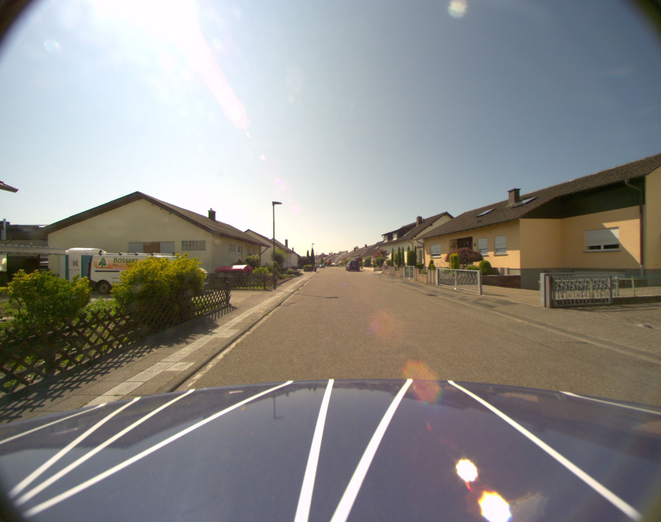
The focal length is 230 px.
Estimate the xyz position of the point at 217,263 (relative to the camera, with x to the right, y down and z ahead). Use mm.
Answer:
(-8668, -26, 17673)

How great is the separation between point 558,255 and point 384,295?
1315cm

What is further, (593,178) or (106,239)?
(106,239)

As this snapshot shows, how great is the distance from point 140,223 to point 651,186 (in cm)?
3016

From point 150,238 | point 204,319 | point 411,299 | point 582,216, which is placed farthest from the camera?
point 150,238

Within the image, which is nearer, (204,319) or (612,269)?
(204,319)

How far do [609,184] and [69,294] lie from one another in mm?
21757

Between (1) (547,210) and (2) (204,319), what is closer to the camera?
(2) (204,319)

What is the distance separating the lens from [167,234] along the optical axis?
54.6 feet

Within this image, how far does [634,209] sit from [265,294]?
771 inches

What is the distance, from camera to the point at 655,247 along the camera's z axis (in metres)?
11.7

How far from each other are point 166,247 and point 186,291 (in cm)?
1337

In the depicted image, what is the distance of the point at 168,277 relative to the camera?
5603mm

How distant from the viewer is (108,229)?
16.6m

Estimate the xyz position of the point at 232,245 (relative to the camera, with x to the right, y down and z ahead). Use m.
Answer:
(-8.67, -1.56, 20.36)

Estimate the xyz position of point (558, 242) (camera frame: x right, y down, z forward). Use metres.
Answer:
(14.88, -1.41, 15.25)

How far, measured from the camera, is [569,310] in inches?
274

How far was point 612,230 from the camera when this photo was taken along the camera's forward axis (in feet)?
42.2

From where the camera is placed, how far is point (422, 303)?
9.11 meters

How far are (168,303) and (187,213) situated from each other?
17.1 meters

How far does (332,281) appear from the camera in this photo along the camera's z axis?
1960 cm

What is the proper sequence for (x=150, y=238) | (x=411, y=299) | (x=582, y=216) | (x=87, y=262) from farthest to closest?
(x=150, y=238) > (x=582, y=216) > (x=87, y=262) > (x=411, y=299)

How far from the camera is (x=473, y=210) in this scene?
2553cm
